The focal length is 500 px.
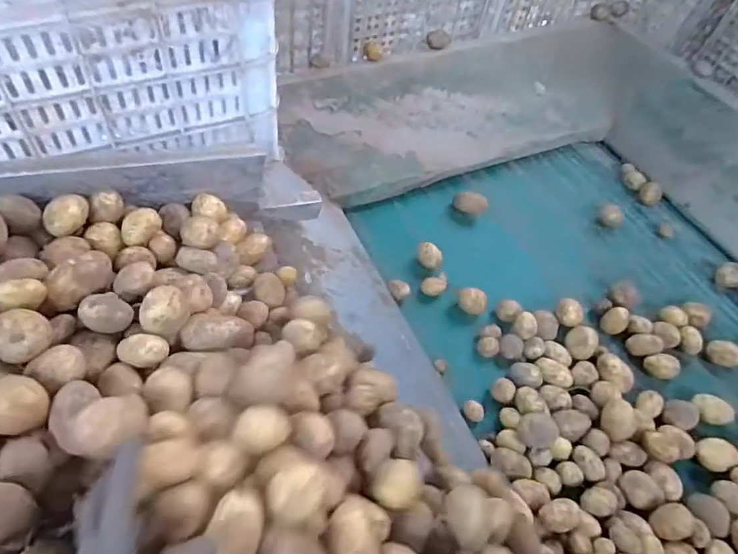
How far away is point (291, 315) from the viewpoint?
603mm

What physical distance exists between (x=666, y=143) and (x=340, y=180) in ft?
2.19

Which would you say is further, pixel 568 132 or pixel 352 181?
pixel 568 132

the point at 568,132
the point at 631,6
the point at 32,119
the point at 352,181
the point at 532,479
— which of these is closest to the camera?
the point at 32,119

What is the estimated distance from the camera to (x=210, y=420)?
1.393 ft

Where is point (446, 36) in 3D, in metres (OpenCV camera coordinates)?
(0.160, -0.508, 1.052)

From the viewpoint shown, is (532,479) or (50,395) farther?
(532,479)

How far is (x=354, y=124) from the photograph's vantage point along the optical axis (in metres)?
0.98

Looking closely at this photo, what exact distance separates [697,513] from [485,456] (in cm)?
27.7

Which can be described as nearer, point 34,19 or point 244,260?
point 34,19

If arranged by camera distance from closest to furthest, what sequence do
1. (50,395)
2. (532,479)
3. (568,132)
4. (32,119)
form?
(50,395) < (32,119) < (532,479) < (568,132)

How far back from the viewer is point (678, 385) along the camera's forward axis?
32.47 inches

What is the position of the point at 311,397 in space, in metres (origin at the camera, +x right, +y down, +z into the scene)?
(-0.058, 0.118, 0.499)

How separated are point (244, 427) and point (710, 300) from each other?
86.7 cm

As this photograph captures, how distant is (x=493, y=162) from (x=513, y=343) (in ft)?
1.38

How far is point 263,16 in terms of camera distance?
0.53 metres

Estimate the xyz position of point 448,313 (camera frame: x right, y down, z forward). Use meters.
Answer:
(0.129, 0.059, 0.847)

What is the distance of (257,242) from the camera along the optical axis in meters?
0.65

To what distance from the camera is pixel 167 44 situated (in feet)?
1.68

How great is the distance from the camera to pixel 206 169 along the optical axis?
2.002 ft

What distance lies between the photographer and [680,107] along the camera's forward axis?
102.8 cm

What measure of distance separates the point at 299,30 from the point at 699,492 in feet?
3.20

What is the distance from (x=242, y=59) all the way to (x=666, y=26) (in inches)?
40.33
